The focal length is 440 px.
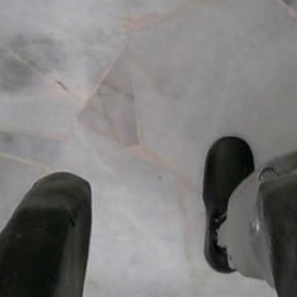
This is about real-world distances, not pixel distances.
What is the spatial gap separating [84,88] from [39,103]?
0.249 ft

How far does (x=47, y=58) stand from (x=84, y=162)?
0.554ft

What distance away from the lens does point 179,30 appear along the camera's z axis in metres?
0.655

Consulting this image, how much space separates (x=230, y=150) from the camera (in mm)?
633

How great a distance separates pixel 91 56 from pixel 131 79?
71mm

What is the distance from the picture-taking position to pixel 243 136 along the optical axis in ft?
2.145

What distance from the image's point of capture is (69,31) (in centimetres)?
67.0

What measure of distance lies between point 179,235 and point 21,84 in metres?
0.338

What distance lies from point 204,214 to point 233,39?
0.871 ft

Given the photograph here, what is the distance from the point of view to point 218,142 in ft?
2.124

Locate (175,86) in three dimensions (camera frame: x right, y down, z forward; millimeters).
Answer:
(40, -92, 659)

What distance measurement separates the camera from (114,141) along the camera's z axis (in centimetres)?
67.0

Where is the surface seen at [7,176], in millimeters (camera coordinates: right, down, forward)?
(-223, 45, 692)

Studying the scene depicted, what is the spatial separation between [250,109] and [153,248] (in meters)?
0.256

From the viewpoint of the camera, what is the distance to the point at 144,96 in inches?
26.13

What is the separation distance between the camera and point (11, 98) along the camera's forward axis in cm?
68.2

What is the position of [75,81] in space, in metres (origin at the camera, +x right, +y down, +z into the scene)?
(-0.111, -0.102, 0.672)

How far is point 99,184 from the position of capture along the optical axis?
2.212 feet
